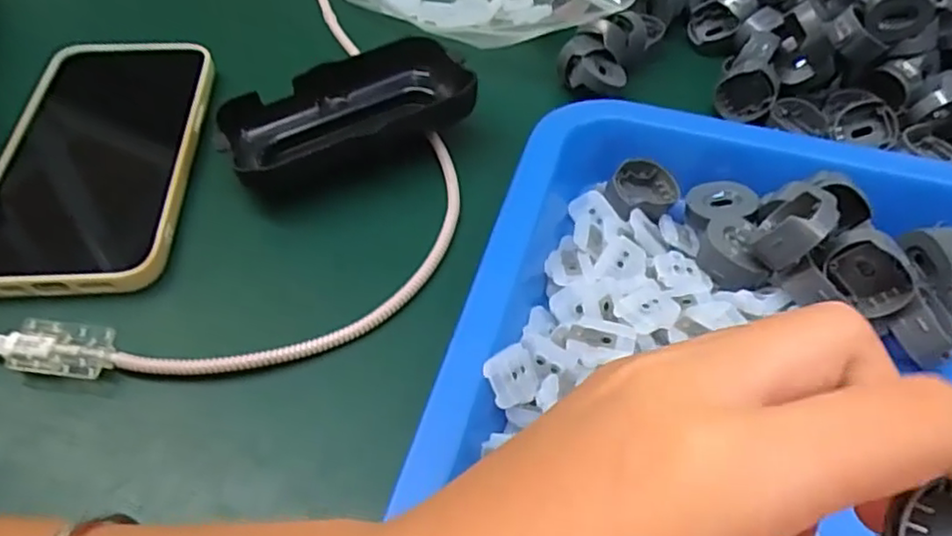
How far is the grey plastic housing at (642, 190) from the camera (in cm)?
27.8
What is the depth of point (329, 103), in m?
0.28
